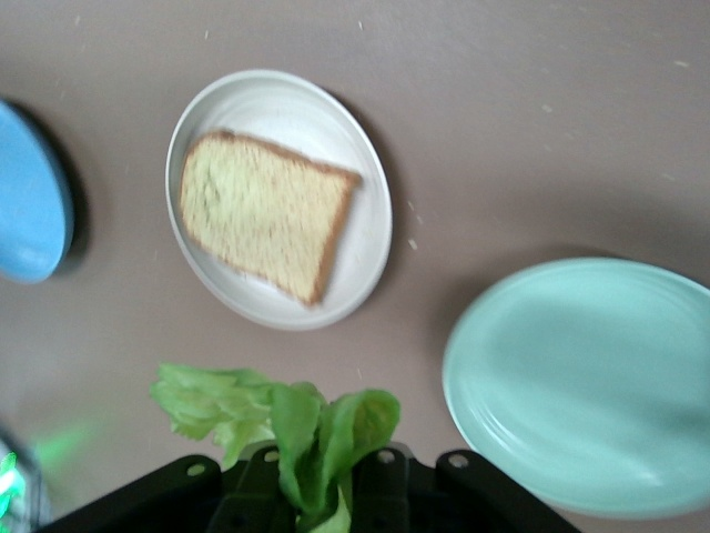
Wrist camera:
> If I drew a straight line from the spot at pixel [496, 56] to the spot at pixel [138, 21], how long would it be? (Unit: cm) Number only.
28.7
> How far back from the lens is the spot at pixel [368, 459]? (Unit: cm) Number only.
11.4
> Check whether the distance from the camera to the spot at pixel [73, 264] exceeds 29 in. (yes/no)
No
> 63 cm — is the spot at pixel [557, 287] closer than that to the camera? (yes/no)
Yes
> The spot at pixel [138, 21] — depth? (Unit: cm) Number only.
34.7
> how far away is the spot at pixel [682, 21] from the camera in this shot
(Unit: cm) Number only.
22.9
